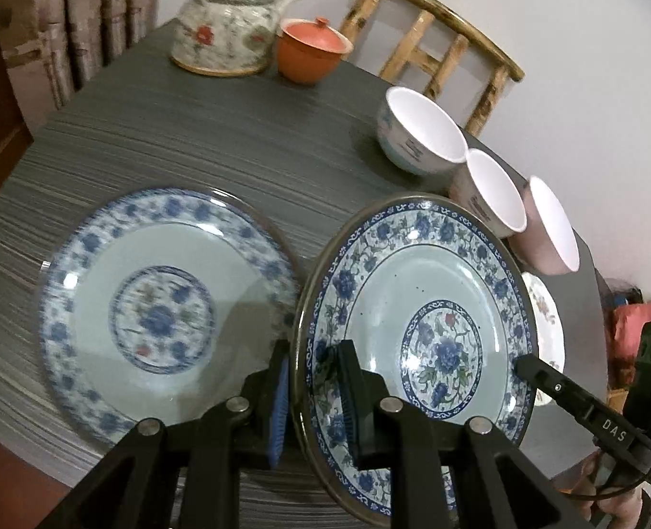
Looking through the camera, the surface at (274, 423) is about 74 millimetres away.
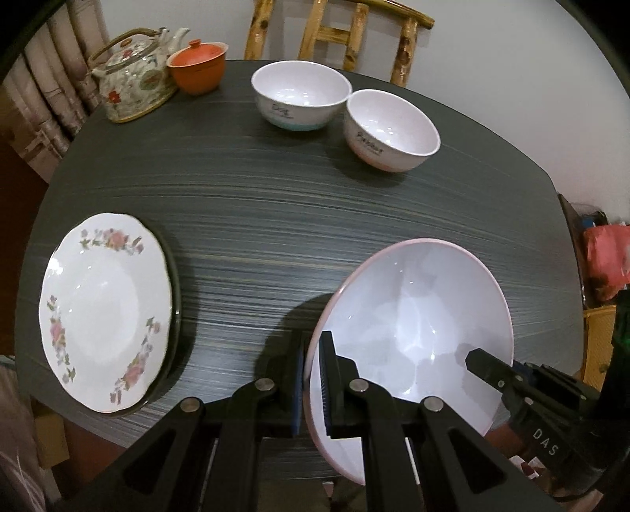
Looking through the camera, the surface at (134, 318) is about 164 millimetres away.
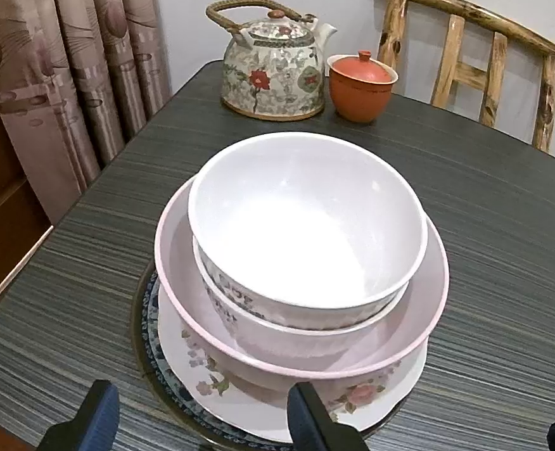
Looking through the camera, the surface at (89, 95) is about 729 millimetres away.
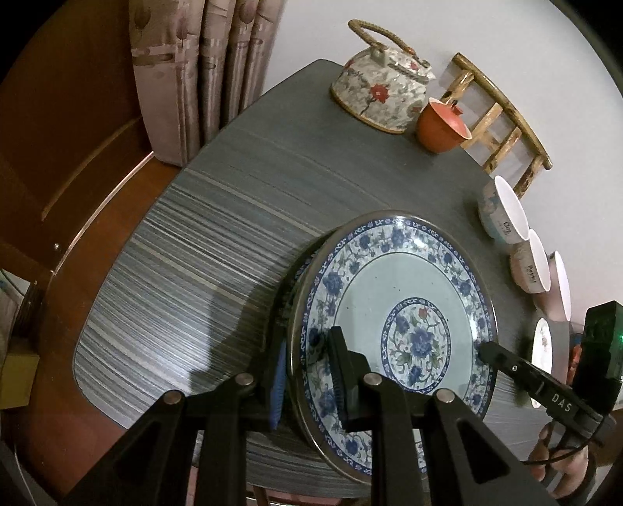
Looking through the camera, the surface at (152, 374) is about 130 millimetres away.
